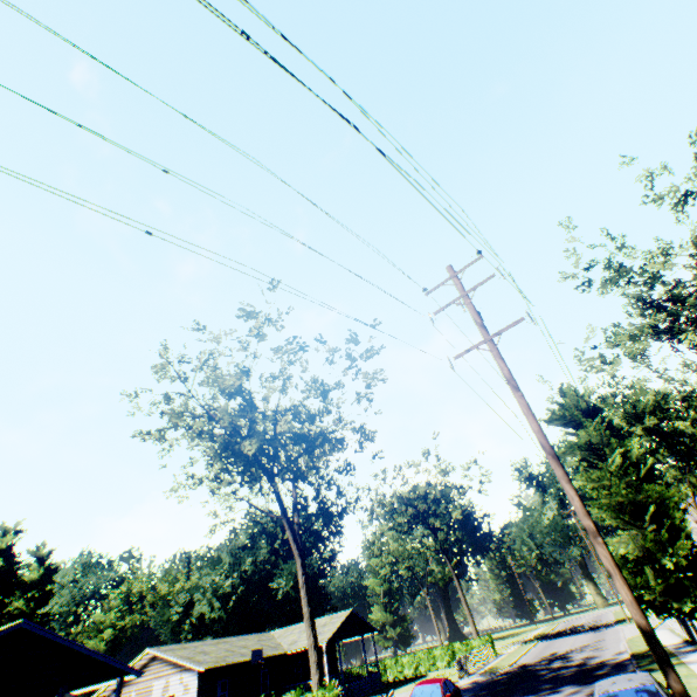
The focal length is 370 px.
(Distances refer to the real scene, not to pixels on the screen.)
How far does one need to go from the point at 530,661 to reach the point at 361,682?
1637 cm

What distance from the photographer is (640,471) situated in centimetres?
2517

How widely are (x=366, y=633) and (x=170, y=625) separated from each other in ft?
98.5

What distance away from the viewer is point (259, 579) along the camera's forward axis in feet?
179

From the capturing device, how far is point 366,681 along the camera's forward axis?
37.8m

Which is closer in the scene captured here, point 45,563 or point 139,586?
point 45,563

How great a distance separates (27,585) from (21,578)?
22.2ft

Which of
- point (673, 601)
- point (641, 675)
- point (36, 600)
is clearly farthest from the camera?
point (36, 600)

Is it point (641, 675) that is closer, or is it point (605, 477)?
point (641, 675)

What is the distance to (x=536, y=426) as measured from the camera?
8193 millimetres

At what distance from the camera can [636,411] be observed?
158 feet

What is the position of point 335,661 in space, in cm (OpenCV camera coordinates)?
(-142, 3485, 4238)

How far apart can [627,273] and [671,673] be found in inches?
869

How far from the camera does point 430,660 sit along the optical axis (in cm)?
4232

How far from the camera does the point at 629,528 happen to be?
22.2 metres

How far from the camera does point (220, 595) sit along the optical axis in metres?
50.4

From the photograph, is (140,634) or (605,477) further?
(140,634)

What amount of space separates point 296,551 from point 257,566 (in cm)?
4044

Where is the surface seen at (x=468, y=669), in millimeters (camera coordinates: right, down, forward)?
(10237, 27303, 32174)

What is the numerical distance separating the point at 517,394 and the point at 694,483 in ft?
163

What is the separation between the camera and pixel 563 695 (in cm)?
1752

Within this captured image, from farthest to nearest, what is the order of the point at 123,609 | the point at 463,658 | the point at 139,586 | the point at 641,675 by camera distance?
the point at 123,609 → the point at 139,586 → the point at 463,658 → the point at 641,675

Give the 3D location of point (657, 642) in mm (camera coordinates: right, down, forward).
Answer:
(4860, 4619, 5880)
